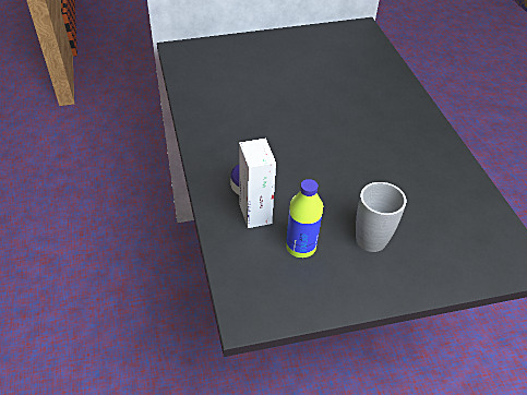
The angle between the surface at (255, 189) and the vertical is 0°.
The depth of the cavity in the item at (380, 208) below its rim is 12.1 centimetres.
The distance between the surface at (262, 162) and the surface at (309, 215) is 13.1 centimetres.
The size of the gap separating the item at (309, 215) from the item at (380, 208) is 7.1 centimetres.
